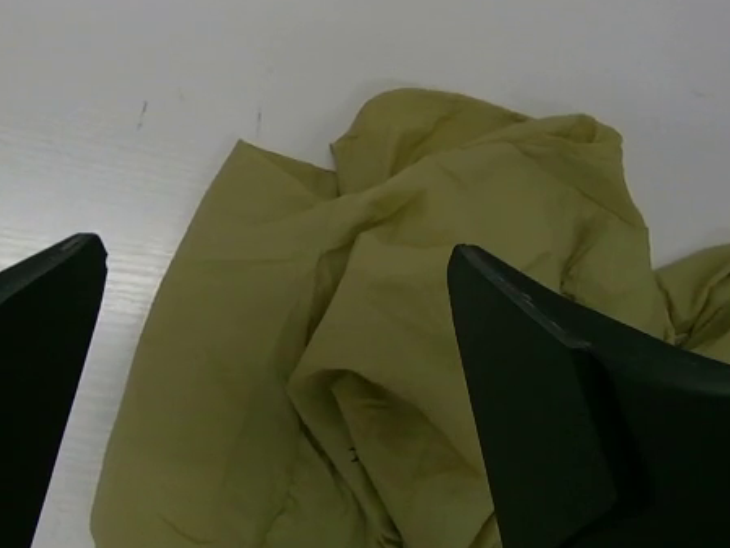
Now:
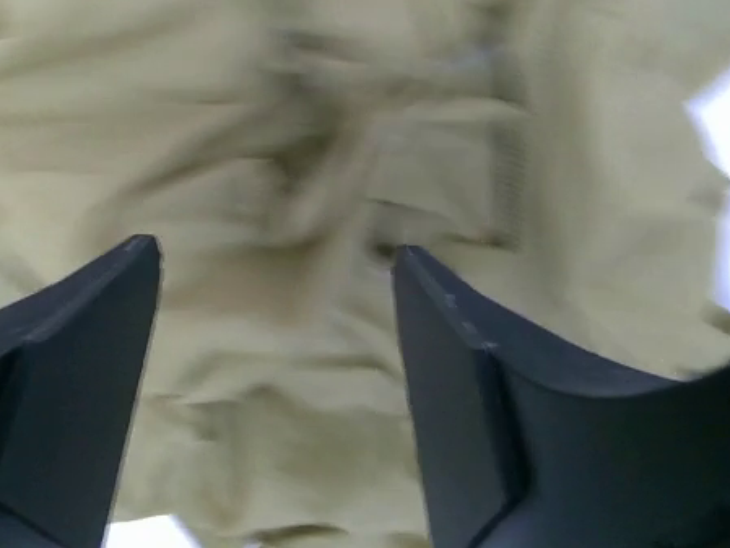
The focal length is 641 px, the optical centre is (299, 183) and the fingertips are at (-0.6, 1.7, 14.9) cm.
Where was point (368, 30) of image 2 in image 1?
[626, 299]
